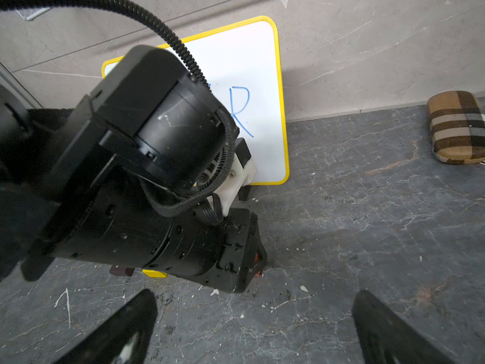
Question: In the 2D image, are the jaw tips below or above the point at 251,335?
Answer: above

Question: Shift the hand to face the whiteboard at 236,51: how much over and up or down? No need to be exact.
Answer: 3 cm left; 11 cm up

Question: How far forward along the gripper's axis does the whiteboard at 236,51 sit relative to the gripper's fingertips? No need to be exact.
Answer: 25 cm

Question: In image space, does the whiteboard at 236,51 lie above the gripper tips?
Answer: yes

